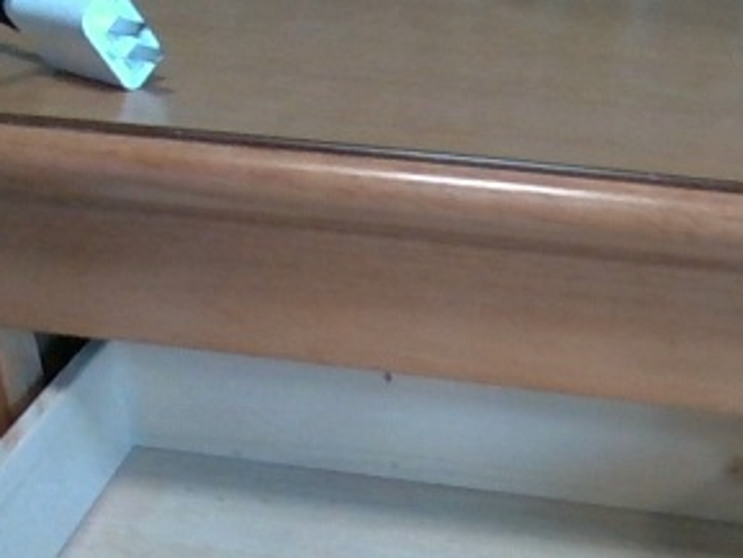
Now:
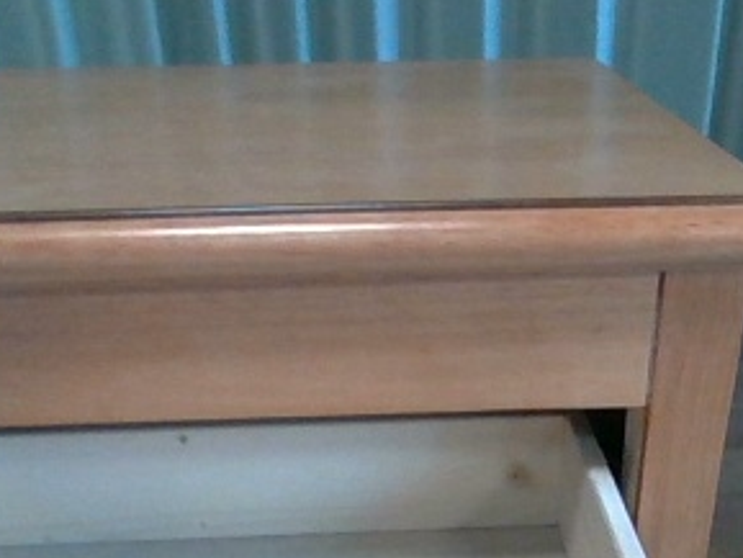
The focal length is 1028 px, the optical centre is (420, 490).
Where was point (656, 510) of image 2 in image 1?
out of view
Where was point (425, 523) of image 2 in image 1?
[627, 502]
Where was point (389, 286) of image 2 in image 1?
[645, 266]
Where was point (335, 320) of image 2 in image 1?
[578, 294]
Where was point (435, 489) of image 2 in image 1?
[645, 471]
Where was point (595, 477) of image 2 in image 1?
out of view
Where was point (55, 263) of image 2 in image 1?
[289, 197]
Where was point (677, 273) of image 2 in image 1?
out of view
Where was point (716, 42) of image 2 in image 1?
out of view
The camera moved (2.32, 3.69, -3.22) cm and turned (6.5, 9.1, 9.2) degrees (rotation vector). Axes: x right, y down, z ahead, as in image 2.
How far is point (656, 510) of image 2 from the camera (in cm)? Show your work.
Same point in image 1: out of view, so can't triangulate
Depth by eye ≈ 47.1 cm
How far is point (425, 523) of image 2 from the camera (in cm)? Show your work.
Same point in image 1: (627, 502)
Lens distortion: small
Corrected for the turn = (627, 502) rotated by (-6.5, -9.1, -9.2) degrees = (471, 598)
Shift in y = 598 - 523 = 75 px
Pixels from centre = 598 - 490 = 108 px
Depth = (focal length × move down - pixels from centre × move ahead) / shift = (1028 × 3.69 - 108 × (-3.22)) / 75 = (3793.32 - (-347.76)) / 75 = 4141.08 / 75 = 55.2 cm
